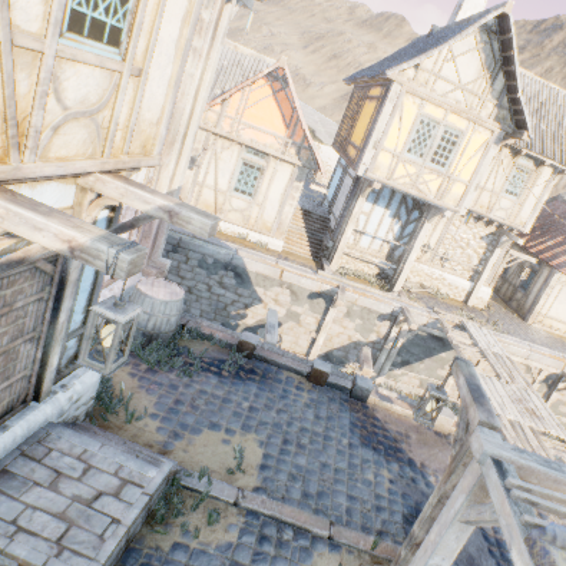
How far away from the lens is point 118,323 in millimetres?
3709

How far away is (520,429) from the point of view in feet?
35.6

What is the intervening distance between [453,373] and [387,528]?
9.39 ft

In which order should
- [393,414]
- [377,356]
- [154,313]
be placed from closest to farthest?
[154,313]
[393,414]
[377,356]

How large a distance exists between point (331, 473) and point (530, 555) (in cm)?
476

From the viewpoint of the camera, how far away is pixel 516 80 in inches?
504

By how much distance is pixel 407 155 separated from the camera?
1446cm

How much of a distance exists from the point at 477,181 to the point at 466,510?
12.6 meters

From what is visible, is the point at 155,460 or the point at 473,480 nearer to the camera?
the point at 473,480

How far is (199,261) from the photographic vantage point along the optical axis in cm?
1589

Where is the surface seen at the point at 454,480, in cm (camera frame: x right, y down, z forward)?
(204, 232, 527)

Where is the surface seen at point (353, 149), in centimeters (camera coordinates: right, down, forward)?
(263, -490, 1641)

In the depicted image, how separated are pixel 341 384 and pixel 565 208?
21202 millimetres

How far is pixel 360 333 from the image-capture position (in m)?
17.0

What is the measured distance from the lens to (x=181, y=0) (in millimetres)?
4866

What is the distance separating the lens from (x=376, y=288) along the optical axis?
1764 centimetres

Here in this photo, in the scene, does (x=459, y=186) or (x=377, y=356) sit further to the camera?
(x=377, y=356)

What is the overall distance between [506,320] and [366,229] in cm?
836

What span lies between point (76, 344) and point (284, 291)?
33.5 feet

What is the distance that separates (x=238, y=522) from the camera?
256 inches

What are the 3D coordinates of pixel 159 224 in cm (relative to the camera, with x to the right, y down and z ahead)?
(-249, -124, 988)

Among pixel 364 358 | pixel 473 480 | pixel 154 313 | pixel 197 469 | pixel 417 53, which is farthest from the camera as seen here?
pixel 417 53
